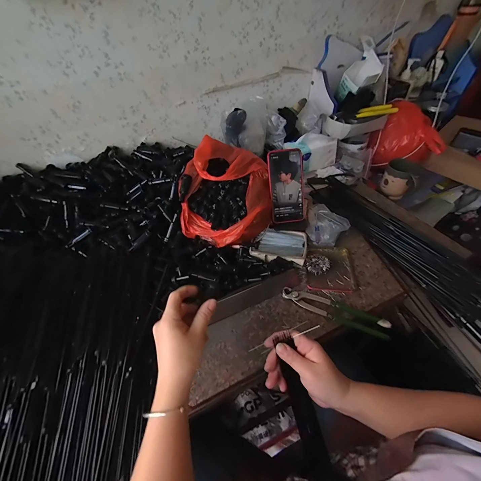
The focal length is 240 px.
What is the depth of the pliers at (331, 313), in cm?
46.4
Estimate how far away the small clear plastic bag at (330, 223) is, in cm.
59.4
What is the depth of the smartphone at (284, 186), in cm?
55.0
